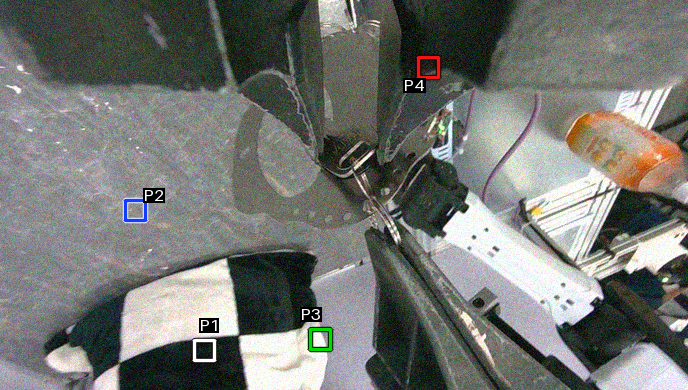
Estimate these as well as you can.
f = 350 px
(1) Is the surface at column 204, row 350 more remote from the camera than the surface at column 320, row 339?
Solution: nope
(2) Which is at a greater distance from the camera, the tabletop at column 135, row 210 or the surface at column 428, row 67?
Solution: tabletop at column 135, row 210
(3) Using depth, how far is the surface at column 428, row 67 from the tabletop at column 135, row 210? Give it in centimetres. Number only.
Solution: 52.3
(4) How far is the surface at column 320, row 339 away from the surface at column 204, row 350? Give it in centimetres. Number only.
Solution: 17.8
